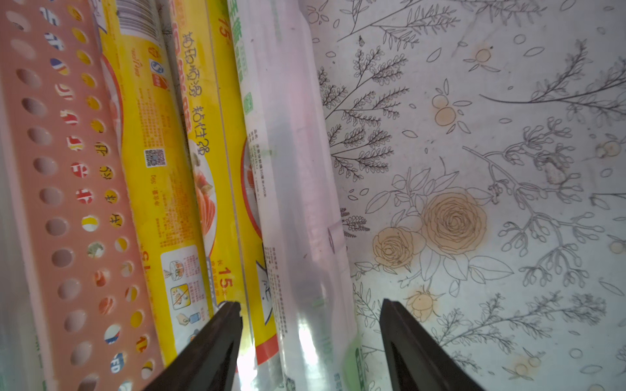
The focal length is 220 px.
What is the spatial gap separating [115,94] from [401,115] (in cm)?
18.7

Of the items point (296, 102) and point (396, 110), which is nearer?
point (296, 102)

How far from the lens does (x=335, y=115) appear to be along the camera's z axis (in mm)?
155

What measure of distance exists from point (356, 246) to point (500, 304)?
0.314 ft

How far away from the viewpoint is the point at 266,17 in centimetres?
11.9

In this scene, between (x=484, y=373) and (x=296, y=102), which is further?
(x=484, y=373)

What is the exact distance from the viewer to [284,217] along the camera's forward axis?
11.7cm

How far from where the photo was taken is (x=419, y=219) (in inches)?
5.78

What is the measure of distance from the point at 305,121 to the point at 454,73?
0.11 meters

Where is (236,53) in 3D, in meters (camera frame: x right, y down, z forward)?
(-0.043, -0.077, 0.129)

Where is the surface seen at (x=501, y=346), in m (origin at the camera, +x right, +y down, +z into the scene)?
(0.123, 0.091, 0.140)

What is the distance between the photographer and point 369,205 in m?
0.15

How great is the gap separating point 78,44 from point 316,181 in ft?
0.57

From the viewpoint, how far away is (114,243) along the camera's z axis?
13.1cm

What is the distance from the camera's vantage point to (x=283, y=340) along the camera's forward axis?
0.12m

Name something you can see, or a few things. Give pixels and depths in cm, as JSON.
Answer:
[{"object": "table", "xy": [474, 136], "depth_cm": 14.3}, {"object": "white-silver roll", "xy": [298, 203], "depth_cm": 11.6}]

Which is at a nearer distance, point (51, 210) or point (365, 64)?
point (51, 210)

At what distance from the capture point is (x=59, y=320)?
0.325 ft
